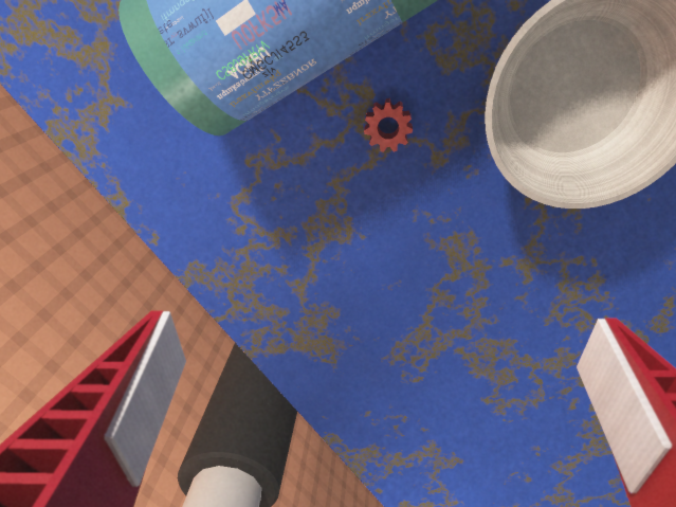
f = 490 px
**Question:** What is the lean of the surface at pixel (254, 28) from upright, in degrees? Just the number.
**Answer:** 82

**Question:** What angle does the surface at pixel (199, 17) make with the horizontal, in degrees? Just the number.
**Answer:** 12

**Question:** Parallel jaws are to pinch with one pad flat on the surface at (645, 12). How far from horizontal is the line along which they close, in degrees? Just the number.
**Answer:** 26

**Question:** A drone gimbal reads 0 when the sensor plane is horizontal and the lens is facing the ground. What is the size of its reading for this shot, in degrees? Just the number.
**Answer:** 29

